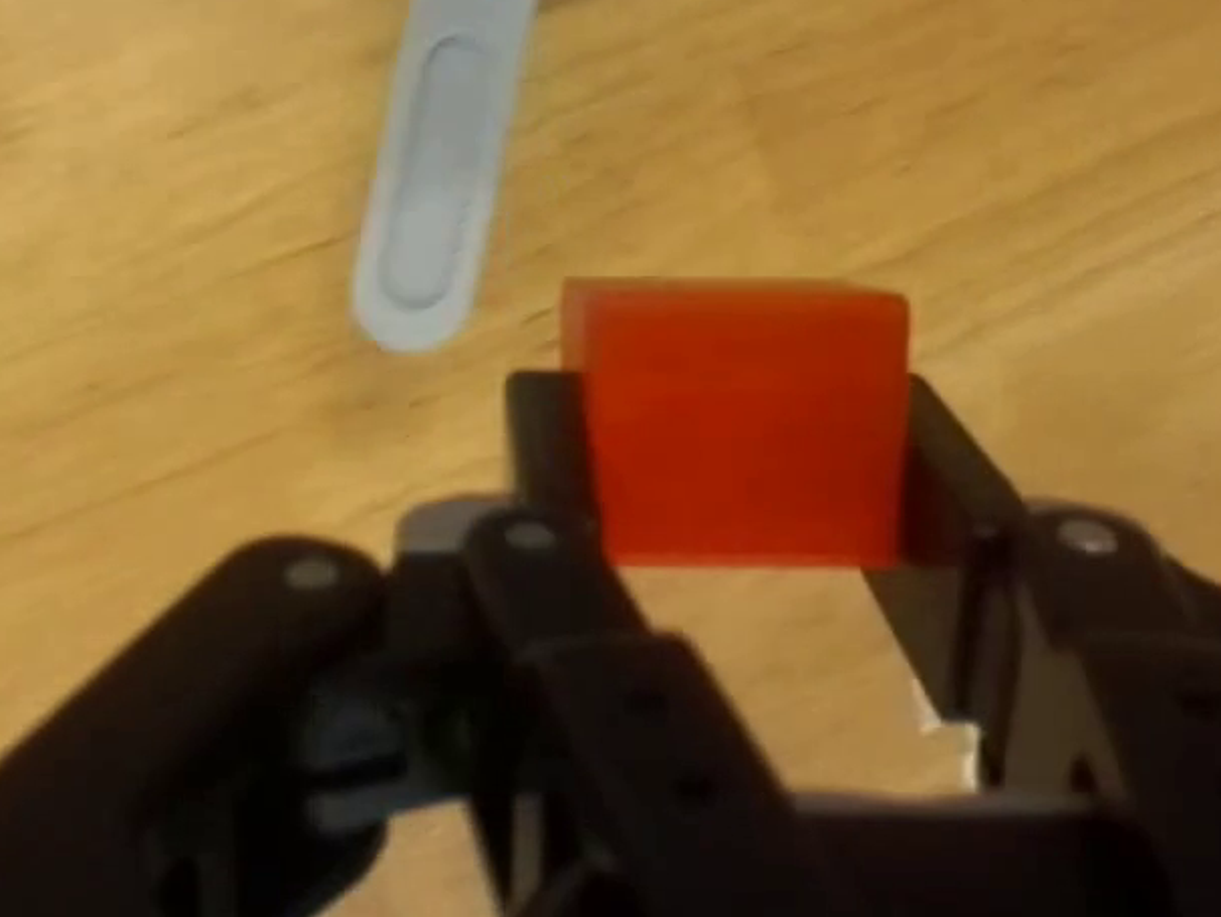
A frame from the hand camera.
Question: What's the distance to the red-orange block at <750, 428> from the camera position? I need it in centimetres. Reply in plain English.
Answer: The range from the camera to the red-orange block at <750, 428> is 15.7 cm.

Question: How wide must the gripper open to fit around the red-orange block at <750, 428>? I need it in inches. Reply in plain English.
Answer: The real width of the red-orange block at <750, 428> is roughly 1.3 in.

